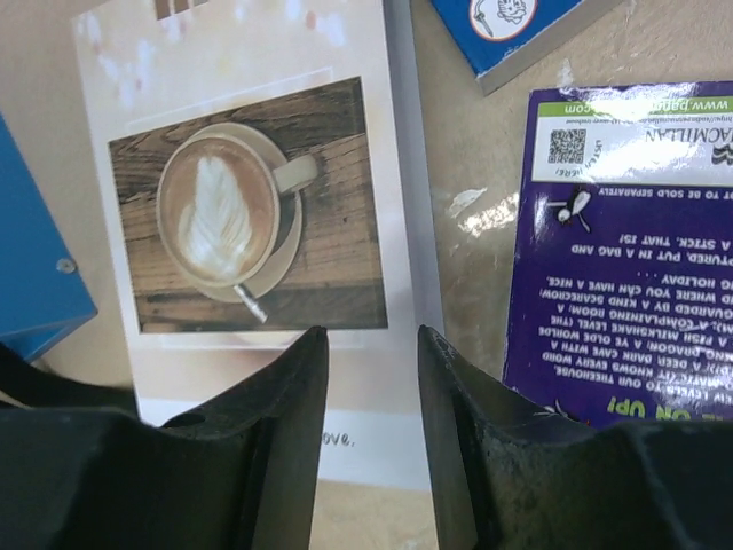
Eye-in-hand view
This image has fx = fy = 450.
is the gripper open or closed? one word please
open
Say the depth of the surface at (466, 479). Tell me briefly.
Maybe 70 mm.
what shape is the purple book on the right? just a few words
flat and rectangular
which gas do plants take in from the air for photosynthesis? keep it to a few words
carbon dioxide
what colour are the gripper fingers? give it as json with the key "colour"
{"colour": "black"}
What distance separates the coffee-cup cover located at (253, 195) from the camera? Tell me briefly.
Estimated at 186 mm.
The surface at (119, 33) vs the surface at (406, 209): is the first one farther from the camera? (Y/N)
Y.
